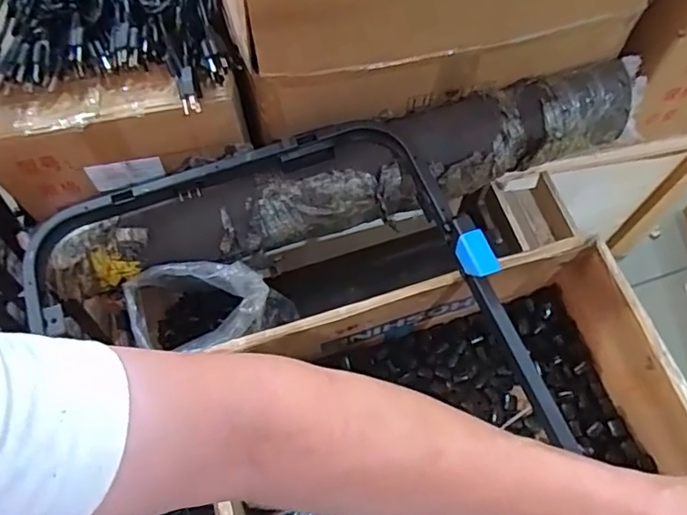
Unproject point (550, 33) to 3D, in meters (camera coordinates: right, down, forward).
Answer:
(0.265, -0.288, 0.734)

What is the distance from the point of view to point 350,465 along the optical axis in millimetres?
347

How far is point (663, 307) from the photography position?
165.3cm

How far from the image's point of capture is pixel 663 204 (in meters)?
1.325

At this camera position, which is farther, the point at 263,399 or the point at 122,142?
the point at 122,142

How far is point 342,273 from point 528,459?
59.9 cm

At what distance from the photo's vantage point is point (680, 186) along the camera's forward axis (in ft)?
4.075

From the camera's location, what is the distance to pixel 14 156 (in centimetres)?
73.6

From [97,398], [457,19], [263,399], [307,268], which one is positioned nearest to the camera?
[97,398]

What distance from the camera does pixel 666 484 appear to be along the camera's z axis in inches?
14.46

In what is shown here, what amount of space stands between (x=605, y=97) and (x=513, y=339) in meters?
0.405

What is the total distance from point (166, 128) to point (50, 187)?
0.673 ft

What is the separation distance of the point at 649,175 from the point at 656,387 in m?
0.662

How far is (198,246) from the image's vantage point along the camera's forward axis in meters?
0.753

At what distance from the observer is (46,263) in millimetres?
708

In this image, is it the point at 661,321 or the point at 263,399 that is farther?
the point at 661,321

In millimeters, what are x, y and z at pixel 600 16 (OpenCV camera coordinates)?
(330, -310, 734)

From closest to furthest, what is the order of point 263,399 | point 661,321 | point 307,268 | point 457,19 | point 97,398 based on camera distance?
point 97,398 < point 263,399 < point 457,19 < point 307,268 < point 661,321

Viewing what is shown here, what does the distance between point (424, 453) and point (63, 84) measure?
2.196 feet

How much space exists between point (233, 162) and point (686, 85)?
2.270 ft

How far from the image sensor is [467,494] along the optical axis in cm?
36.7

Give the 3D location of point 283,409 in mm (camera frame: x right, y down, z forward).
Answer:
(-36, 90, 338)
